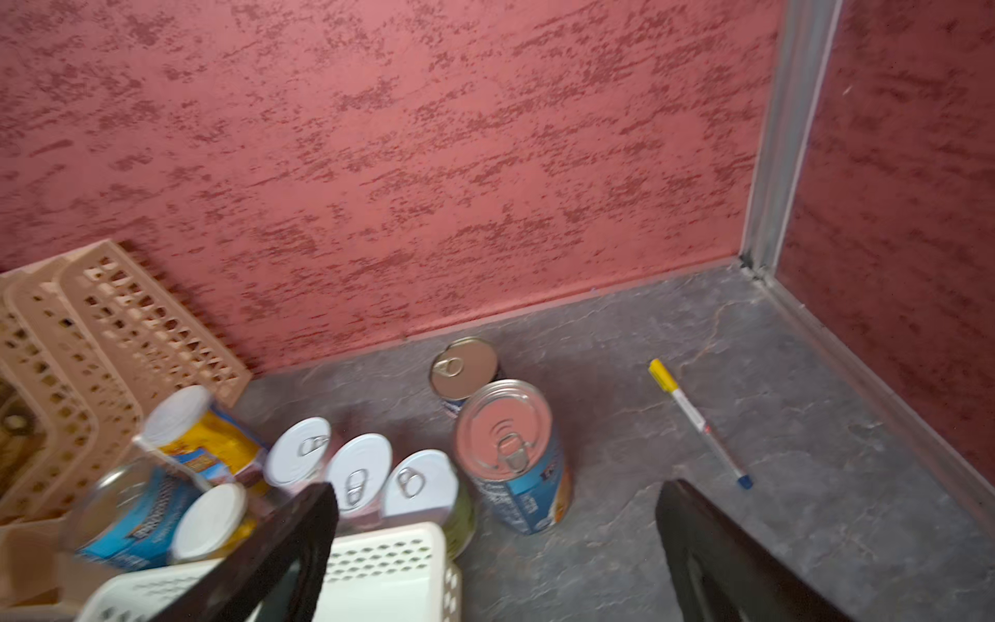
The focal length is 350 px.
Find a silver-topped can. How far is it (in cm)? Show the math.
Location: (464, 368)
Edge pixels: (435, 392), (494, 347)
Apparent size = √((494 − 435)² + (392 − 347)²) = 74 px
Real size ≈ 7.2 cm
Distance = focal length × real size ÷ apparent size = 350 × 7.2 ÷ 74 = 34.1 cm
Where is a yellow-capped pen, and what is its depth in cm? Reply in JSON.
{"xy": [658, 370], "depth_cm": 39.7}
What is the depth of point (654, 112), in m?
0.416
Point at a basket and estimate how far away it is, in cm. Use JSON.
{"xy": [392, 577], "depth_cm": 32.8}
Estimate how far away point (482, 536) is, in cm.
33.9
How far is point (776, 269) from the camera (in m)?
0.506
